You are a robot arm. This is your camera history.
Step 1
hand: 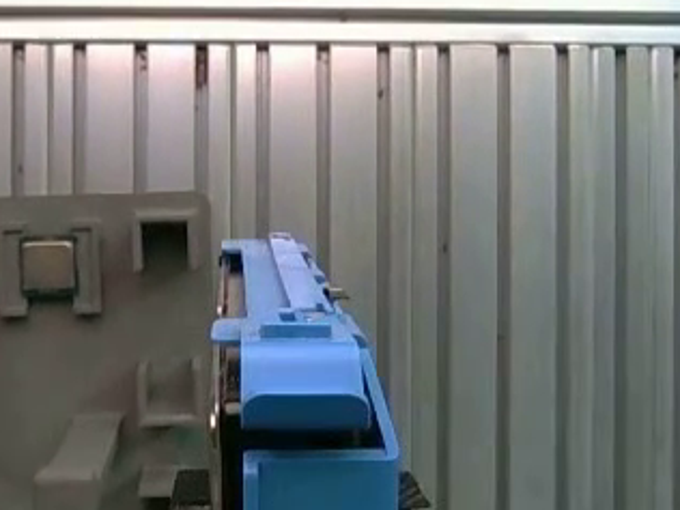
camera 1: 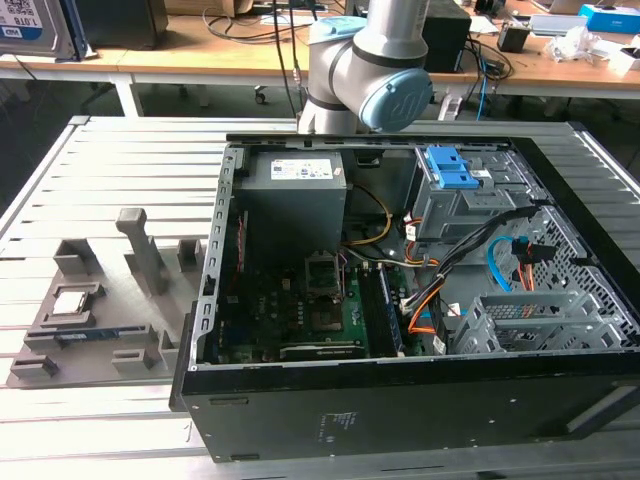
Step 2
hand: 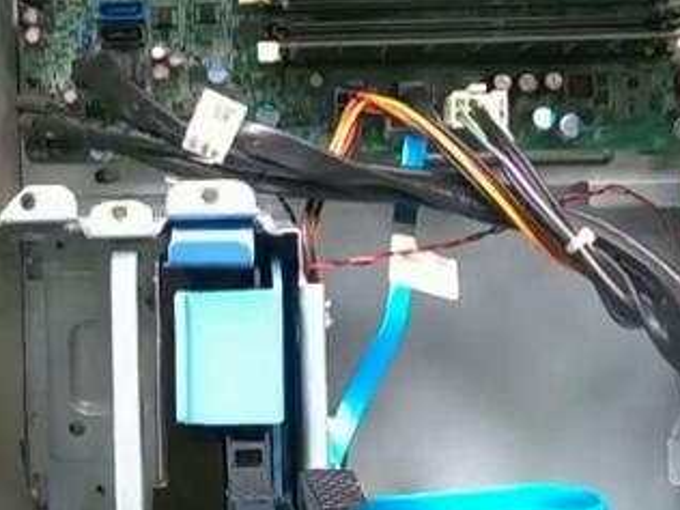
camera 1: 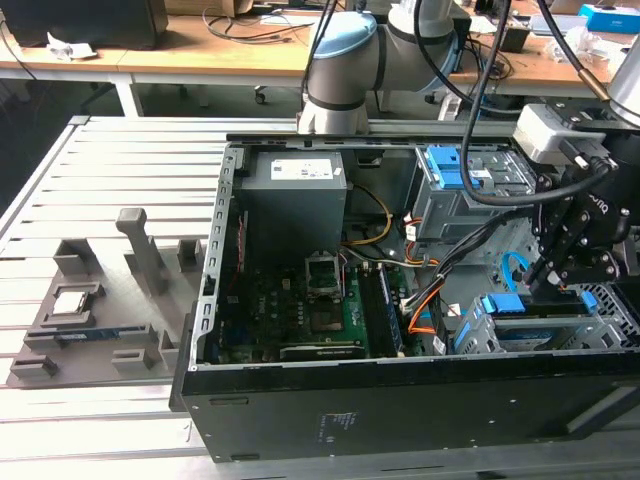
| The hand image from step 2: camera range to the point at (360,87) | 29.5 cm |
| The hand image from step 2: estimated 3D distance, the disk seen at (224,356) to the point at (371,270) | 16.4 cm |
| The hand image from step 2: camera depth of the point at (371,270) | 32.8 cm |
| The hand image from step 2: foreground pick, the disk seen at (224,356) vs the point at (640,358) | the disk seen at (224,356) |
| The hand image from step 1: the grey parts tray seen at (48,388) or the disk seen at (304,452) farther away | the grey parts tray |
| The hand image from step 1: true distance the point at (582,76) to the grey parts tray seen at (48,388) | 40.6 cm |
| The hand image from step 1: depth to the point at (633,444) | 60.6 cm |
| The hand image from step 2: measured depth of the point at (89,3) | 29.4 cm |
